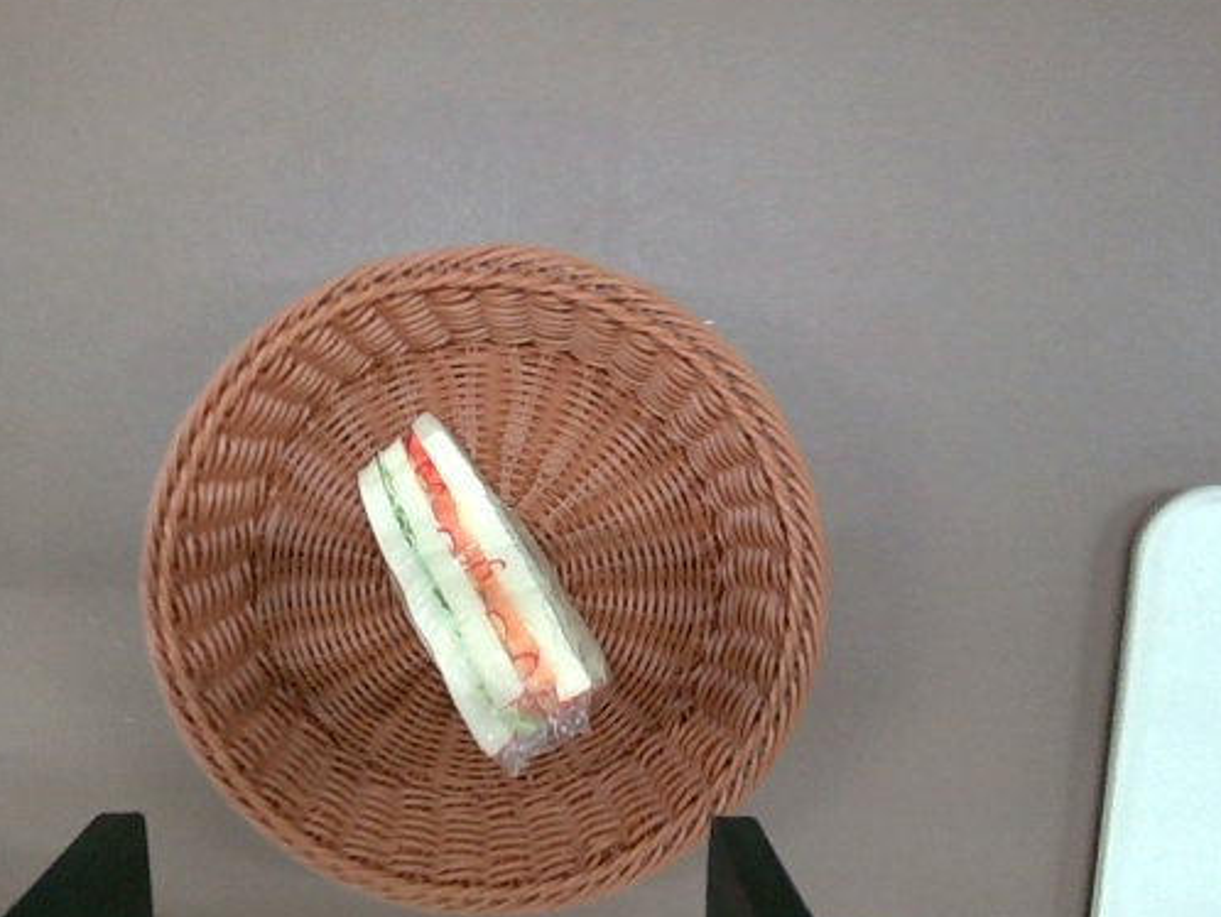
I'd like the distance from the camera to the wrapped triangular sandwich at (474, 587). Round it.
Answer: approximately 0.37 metres
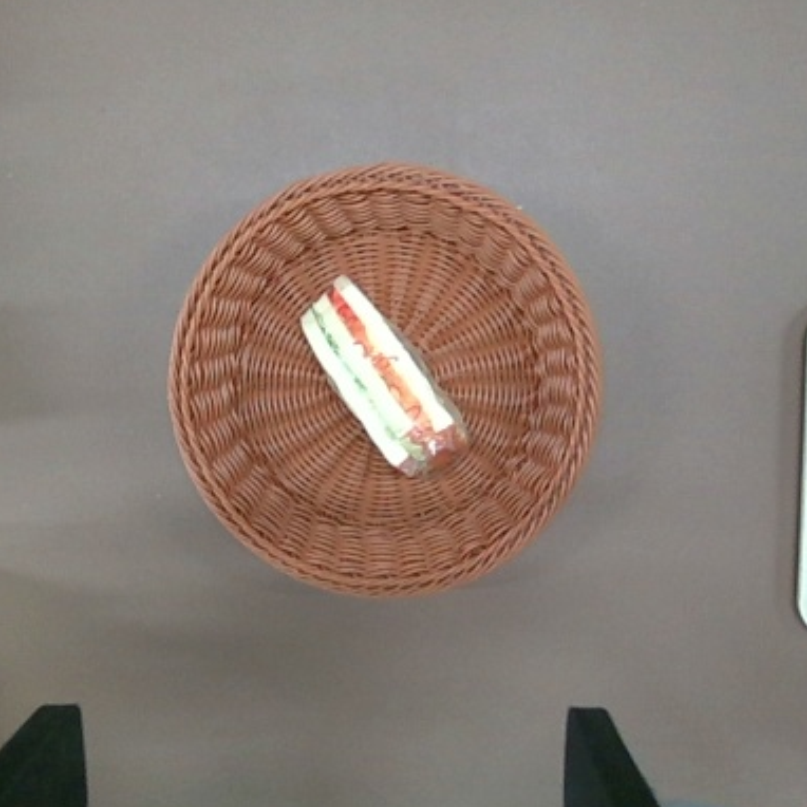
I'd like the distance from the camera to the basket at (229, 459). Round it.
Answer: approximately 0.59 metres
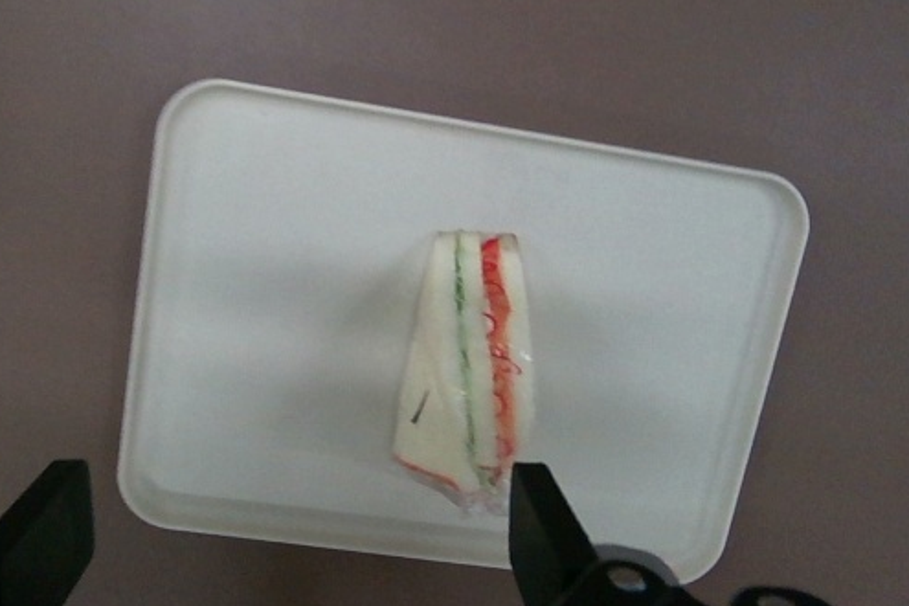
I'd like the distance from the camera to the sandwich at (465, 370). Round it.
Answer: approximately 0.41 metres
